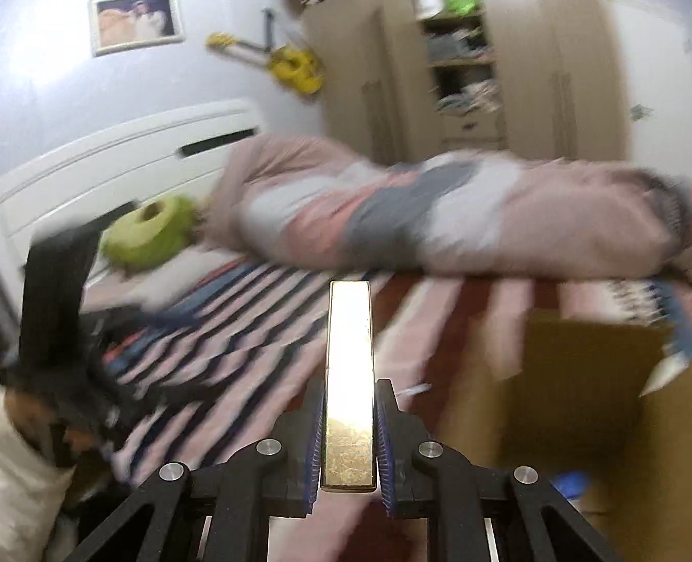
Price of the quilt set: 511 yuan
**Question:** Work out how far the surface at 247,161 is from the camera's viewpoint.
**Answer:** 91.8 cm.

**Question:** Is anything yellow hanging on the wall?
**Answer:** Yes, a guitar-shaped object.

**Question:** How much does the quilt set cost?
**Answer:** The quilt set costs 511 yuan.

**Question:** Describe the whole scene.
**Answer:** This is a bedroom with a white headboard, striped bedding and a bundled quilt in pink, grey and white on the bed. A gripper holds a gold bar in the foreground, with an open cardboard box on the right and another black device held by a person on the left. Behind the bed are tall beige wardrobes, a framed picture and a yellow guitar-shaped object on the wall.

**Question:** What's the distance to the surface at 382,148 from the camera position?
**Answer:** 213.7 cm.

**Question:** From the camera's point of view, which is nearer: the gold bar at 348,384 or the surface at 490,112?
**Answer:** The gold bar at 348,384.

**Question:** Give me the range from the camera to the surface at 415,540.
**Answer:** 20.7 cm.

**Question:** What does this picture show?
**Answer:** A black gripper holds a shiny gold bar upright in front of a bed with striped bedding.

